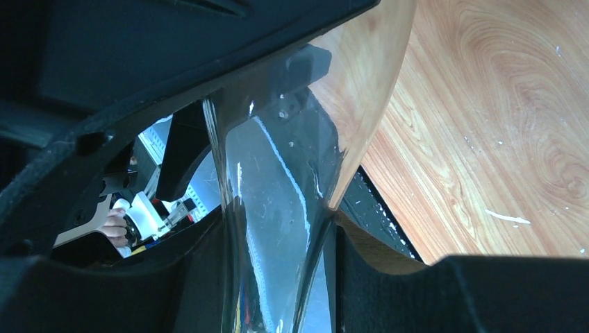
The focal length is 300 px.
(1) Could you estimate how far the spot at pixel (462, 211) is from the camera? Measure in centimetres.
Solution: The spot at pixel (462, 211) sits about 29.5 centimetres away.
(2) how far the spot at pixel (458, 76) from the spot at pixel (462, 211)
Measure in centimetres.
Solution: It comes to 13.3 centimetres.
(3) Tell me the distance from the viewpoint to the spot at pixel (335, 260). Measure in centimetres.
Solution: Close to 10.2 centimetres.
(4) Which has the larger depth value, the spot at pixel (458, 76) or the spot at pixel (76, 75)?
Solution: That's the spot at pixel (458, 76).
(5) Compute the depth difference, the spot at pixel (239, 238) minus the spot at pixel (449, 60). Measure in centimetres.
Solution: Just about -12.7 centimetres.
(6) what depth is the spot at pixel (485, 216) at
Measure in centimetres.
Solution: Estimated at 28.3 centimetres.
